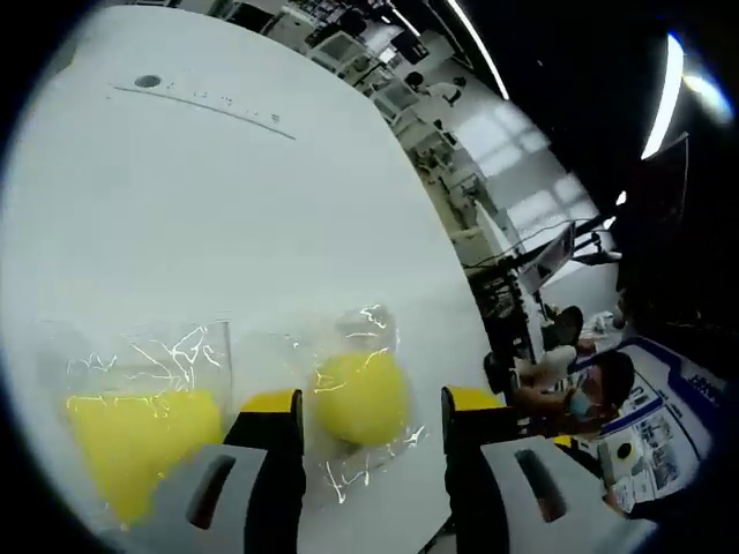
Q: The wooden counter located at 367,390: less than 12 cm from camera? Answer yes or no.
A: This image doesn't seem to have a wooden counter in it.
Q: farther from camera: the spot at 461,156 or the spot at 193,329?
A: My answer is the spot at 461,156.
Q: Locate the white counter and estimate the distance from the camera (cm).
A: 231,219, 17.9 cm
